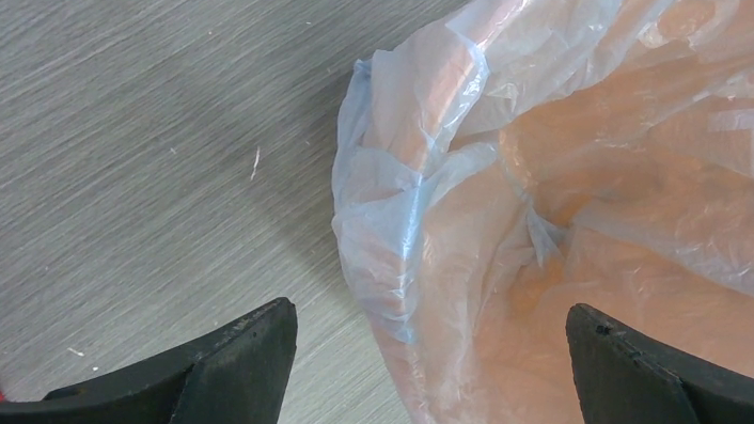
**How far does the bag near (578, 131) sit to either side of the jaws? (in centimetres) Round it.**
11 to the right

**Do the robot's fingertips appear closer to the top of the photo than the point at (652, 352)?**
yes

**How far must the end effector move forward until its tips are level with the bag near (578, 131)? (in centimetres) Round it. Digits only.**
20

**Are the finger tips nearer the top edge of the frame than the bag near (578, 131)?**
no

